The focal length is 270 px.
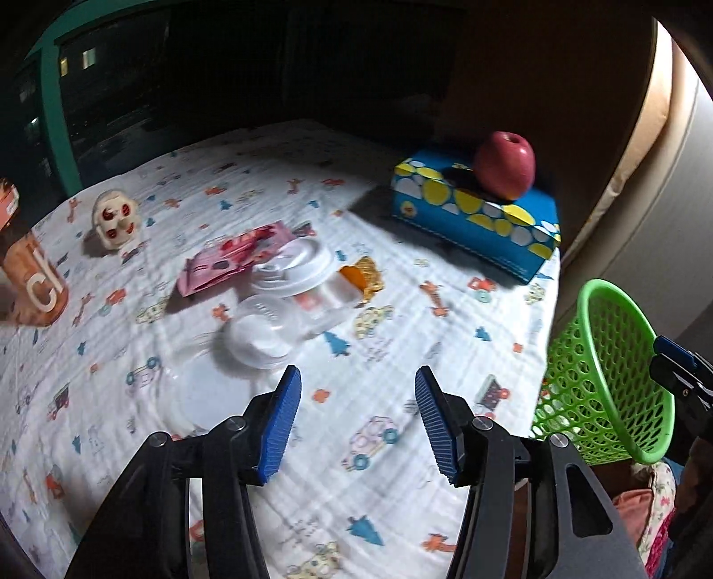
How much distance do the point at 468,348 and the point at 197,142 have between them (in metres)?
0.664

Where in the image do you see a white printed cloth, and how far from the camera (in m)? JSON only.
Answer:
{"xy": [379, 468], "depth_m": 0.180}

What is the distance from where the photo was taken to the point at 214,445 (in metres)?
0.063

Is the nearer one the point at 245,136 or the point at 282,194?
the point at 282,194

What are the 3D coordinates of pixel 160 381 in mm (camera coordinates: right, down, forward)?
(-178, 71, 196)

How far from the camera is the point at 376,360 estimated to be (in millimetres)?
240

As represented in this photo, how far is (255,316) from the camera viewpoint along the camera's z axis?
0.683ft

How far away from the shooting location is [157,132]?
0.383 metres

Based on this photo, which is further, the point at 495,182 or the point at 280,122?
the point at 280,122

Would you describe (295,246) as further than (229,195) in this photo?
No

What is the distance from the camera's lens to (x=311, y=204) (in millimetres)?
375

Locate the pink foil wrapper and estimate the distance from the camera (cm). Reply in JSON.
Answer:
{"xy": [227, 263], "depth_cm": 25.4}

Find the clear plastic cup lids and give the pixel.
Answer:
(263, 339)

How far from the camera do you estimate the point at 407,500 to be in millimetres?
163

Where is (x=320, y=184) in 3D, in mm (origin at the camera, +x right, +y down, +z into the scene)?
(-59, -194, 418)

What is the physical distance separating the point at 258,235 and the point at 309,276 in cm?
9.3

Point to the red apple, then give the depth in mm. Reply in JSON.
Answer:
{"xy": [506, 165], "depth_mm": 242}

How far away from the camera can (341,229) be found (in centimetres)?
34.7

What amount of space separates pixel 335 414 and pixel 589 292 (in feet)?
1.081

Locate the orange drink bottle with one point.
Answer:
(31, 267)

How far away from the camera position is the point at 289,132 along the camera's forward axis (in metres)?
0.560

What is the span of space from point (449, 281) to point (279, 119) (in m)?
0.669
